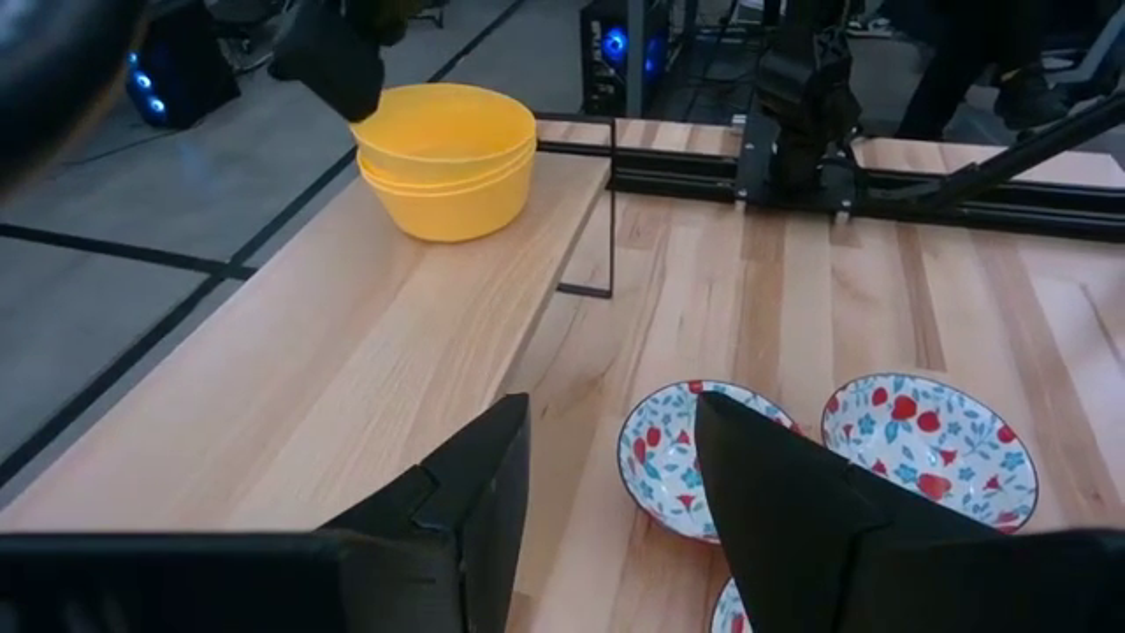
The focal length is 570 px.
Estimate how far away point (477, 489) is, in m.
0.067
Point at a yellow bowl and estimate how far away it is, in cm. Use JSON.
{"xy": [454, 217], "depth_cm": 35.9}
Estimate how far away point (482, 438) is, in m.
0.083
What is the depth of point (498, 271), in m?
0.358
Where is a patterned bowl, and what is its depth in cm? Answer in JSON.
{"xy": [904, 424], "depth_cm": 40.1}
